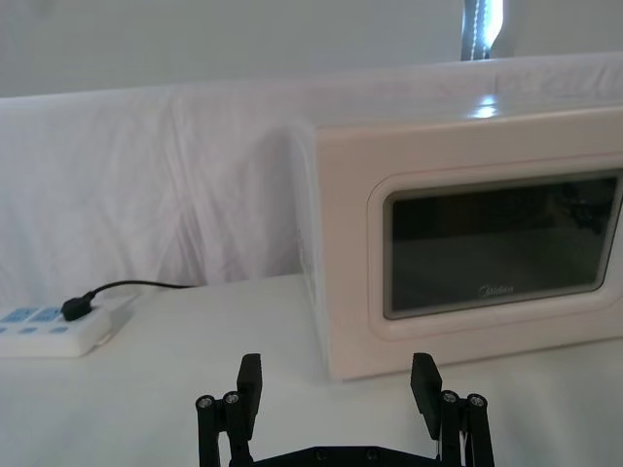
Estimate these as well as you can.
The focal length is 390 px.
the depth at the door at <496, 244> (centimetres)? About 34.9 centimetres from the camera.
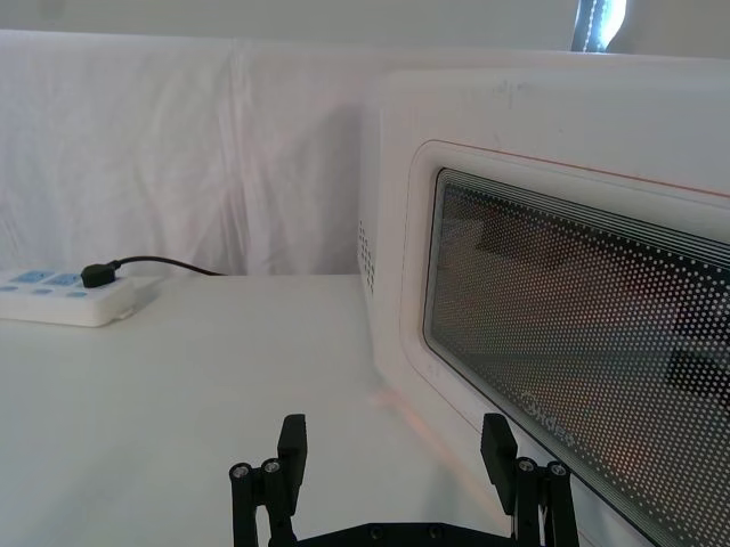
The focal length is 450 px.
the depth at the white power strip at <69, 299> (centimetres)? About 46.9 centimetres from the camera.
